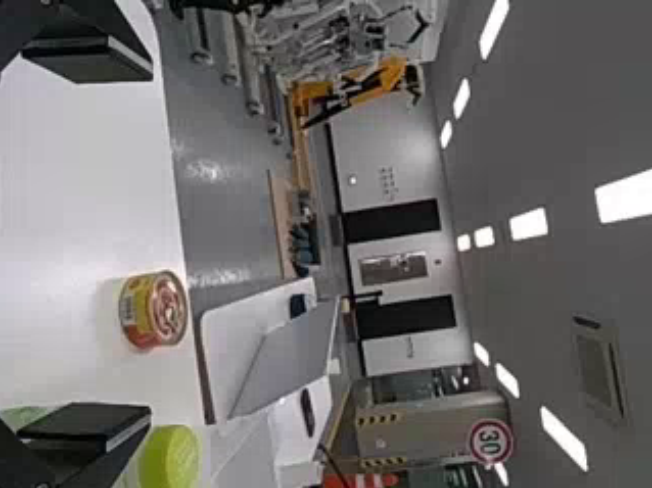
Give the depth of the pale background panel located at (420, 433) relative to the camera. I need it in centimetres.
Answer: Around 741 centimetres.
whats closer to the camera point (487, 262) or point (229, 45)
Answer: point (229, 45)
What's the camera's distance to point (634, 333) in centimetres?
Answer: 292 centimetres, roughly.
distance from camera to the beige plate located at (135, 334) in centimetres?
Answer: I can't spot any beige plate.
